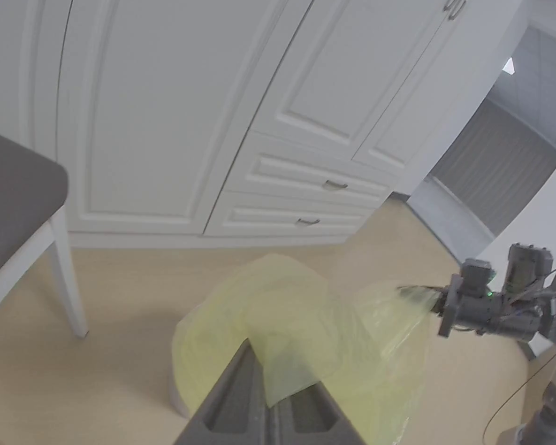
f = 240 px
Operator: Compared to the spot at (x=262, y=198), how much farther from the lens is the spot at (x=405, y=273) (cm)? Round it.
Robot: Measured from the camera, the spot at (x=405, y=273) sits behind the spot at (x=262, y=198) by 63 centimeters.
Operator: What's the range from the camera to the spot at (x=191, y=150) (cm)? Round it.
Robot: In this image, the depth of the spot at (x=191, y=150) is roughly 52 centimeters.
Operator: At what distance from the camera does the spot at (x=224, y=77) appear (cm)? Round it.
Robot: The estimated depth of the spot at (x=224, y=77) from the camera is 42 centimeters.
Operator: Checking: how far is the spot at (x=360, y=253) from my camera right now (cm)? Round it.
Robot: The spot at (x=360, y=253) sits 129 centimeters from the camera.
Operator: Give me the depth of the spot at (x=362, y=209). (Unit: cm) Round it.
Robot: In camera coordinates, the spot at (x=362, y=209) has a depth of 107 centimeters.
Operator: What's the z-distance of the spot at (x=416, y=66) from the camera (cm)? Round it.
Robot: As far as I can tell, the spot at (x=416, y=66) is 59 centimeters from the camera.
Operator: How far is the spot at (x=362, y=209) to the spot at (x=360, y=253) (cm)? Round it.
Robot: The spot at (x=362, y=209) and the spot at (x=360, y=253) are 33 centimeters apart.
